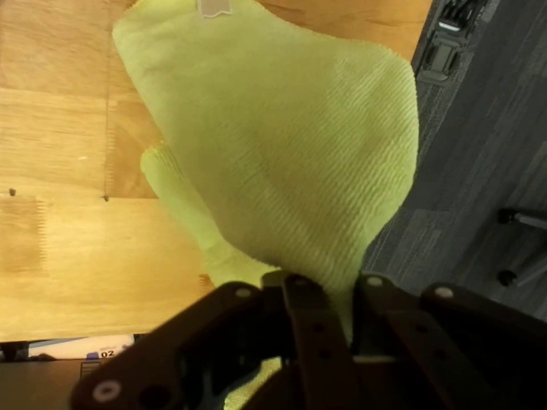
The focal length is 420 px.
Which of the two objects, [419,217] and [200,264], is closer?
[200,264]

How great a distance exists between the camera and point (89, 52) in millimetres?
264

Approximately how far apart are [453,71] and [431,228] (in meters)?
0.609

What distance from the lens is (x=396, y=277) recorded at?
179.7 centimetres

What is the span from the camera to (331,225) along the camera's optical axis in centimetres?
13.6

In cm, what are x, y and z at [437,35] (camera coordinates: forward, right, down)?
(134.7, 50.4, -52.8)

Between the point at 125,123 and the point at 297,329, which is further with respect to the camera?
the point at 125,123

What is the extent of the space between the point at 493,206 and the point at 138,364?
191.5 centimetres

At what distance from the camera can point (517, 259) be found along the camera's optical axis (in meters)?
1.985

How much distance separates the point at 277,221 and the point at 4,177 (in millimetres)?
242

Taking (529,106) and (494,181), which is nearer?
(529,106)

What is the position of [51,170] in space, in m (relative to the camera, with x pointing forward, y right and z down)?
(0.292, -0.161, -0.025)

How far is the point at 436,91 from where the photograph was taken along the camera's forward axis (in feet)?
4.732

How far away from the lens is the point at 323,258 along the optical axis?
133mm

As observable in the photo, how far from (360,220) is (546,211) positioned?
2078 millimetres

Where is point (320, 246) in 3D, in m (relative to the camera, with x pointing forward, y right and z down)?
(0.134, 0.015, 0.013)

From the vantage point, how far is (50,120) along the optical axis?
276 mm

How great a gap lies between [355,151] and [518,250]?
2.110m

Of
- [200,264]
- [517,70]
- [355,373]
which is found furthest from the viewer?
[517,70]

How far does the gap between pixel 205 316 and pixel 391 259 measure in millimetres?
1713

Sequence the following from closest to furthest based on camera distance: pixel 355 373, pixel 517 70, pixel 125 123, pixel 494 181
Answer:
pixel 355 373 < pixel 125 123 < pixel 517 70 < pixel 494 181

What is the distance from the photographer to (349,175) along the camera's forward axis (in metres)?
0.143

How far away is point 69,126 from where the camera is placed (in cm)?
28.1
